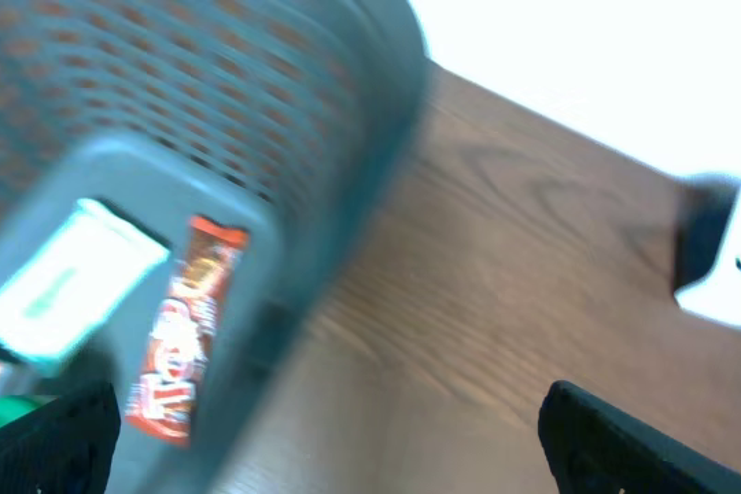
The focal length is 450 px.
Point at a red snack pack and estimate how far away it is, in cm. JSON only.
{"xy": [162, 402], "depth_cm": 33.8}
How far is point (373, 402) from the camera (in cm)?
40.7
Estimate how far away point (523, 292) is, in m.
0.46
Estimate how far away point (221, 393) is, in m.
0.36
